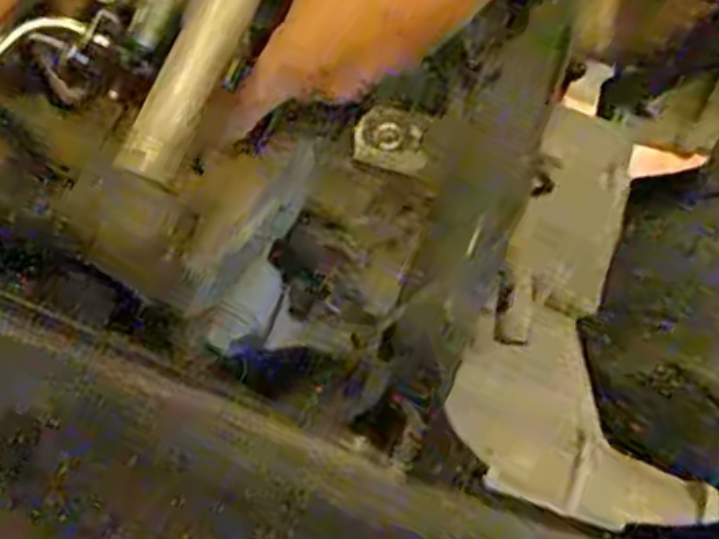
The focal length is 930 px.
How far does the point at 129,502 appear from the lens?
0.230m

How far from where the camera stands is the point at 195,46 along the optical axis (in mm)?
330

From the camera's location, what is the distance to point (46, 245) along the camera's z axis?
0.255 metres

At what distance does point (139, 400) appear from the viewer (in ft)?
0.793

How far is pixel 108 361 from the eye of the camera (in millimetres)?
245

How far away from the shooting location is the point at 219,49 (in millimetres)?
331

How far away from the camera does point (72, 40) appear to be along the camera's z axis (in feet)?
1.250
